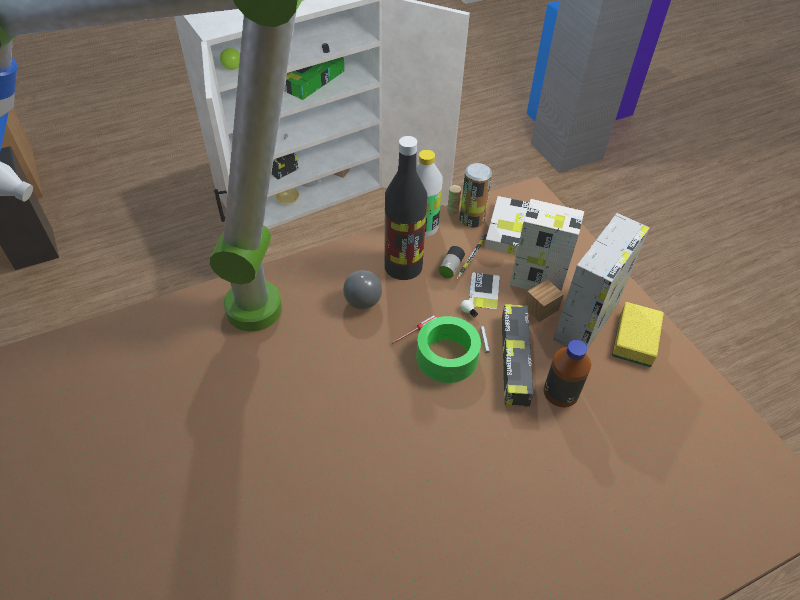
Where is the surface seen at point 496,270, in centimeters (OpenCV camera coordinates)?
(19.1, -5.8, 136.0)

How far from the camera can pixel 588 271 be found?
3.580 ft

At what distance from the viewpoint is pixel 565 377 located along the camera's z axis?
1097 mm

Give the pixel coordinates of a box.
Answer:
(516,356)

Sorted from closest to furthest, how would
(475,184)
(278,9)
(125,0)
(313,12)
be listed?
(278,9), (125,0), (475,184), (313,12)

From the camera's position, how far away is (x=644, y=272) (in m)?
2.310

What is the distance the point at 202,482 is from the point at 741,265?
1.991 metres

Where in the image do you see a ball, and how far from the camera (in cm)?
(362, 289), 123.5 cm

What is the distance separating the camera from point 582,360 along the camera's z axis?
1.086m

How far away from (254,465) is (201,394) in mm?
168

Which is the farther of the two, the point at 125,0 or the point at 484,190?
the point at 484,190

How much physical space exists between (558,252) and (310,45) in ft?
4.028

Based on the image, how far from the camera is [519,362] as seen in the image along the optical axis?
1.169 metres

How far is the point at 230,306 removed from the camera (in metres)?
1.241

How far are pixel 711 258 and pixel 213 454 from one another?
190.6 centimetres

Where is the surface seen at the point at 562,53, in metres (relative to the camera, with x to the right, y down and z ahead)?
(0.563, -0.854, 2.377)

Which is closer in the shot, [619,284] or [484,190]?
[619,284]

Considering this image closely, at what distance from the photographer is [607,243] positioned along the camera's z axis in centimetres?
113.0

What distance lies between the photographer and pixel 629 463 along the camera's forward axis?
1.096 metres
